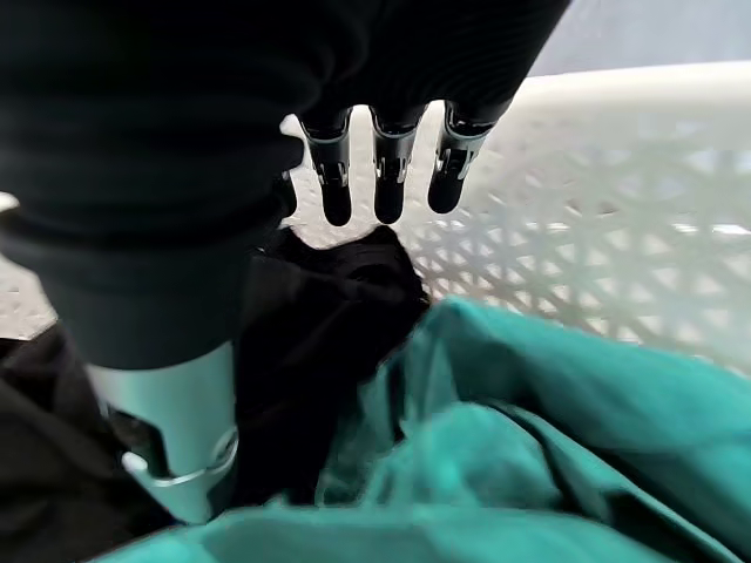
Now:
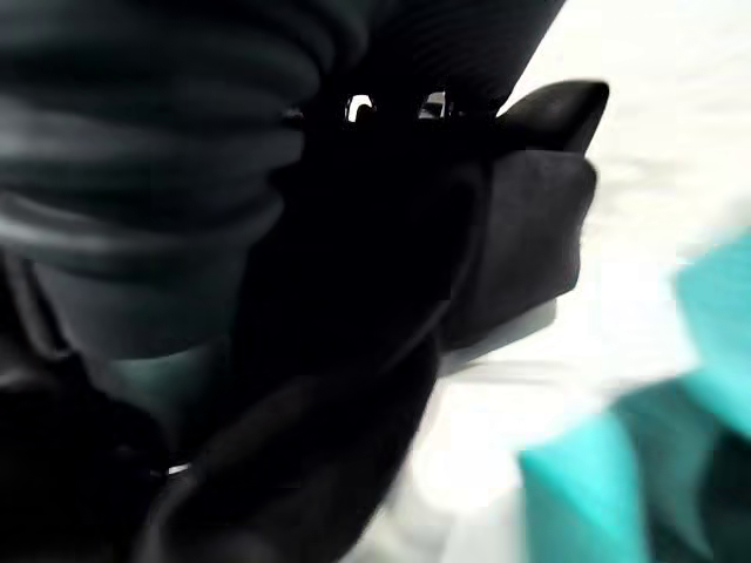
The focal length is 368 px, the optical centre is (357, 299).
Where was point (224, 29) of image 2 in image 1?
on the gripper
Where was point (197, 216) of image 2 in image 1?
on the gripper
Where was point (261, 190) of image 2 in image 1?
on the gripper
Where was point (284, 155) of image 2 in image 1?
on the gripper
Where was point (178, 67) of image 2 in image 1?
on the gripper
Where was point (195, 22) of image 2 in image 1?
on the gripper
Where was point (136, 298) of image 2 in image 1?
on the gripper
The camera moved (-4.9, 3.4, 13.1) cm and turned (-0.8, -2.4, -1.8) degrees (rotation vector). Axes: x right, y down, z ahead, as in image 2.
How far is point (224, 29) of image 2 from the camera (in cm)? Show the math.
Same point in image 1: it moves with the camera, so can't triangulate
Estimated depth ~ 4.2 cm
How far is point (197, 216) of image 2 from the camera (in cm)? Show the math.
Same point in image 1: it moves with the camera, so can't triangulate
Estimated depth ~ 5.1 cm
